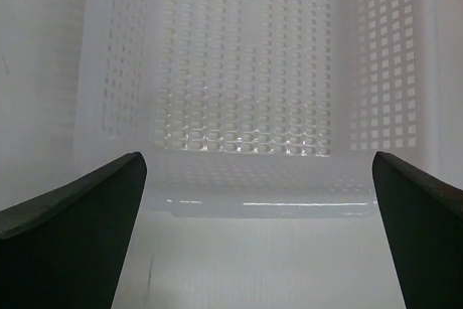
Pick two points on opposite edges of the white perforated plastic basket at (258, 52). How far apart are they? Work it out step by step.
Actual size ≈ 26.6 cm
Opposite edges: (83, 41), (435, 41)
Size in the image = 435 - 83 = 352 px
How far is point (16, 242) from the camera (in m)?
0.074
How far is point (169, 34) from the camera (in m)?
0.365
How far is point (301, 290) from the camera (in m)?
0.367
